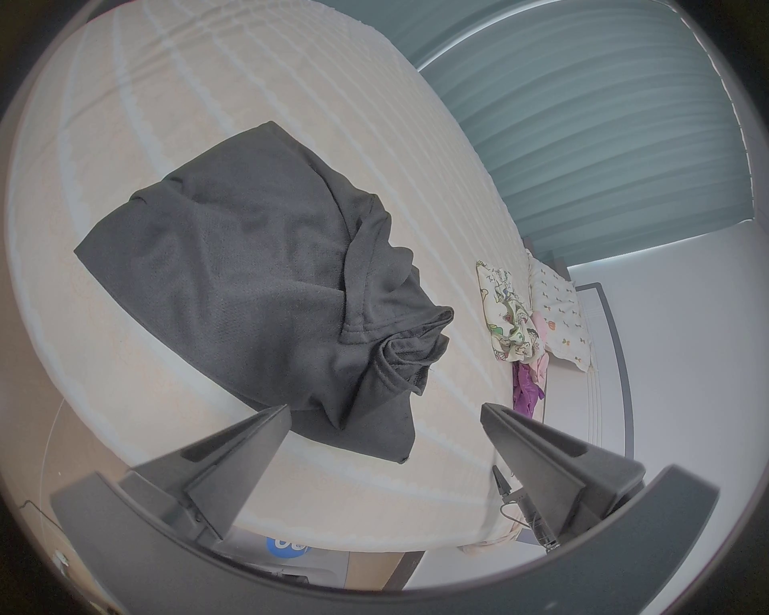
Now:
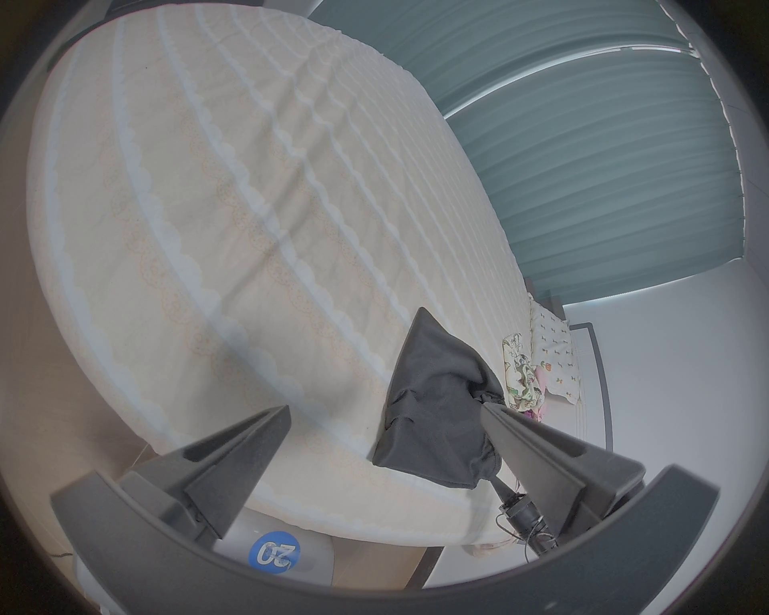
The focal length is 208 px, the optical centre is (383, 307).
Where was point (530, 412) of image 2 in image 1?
[525, 367]
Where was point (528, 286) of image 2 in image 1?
[525, 241]
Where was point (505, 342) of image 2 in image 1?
[480, 265]
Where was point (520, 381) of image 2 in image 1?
[506, 317]
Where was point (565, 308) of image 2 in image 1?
[570, 269]
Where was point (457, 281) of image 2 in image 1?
[372, 148]
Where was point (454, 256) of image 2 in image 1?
[373, 130]
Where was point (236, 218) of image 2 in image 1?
out of view
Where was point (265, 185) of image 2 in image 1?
out of view
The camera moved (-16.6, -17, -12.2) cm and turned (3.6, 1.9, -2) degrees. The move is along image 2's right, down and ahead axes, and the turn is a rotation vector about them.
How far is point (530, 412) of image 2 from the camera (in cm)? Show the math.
In image 1: (525, 367)
Lens distortion: too large to triangulate
Depth ≈ 62.0 cm
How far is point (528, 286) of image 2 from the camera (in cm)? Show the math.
In image 1: (525, 241)
Lens distortion: too large to triangulate
Depth ≈ 155.3 cm
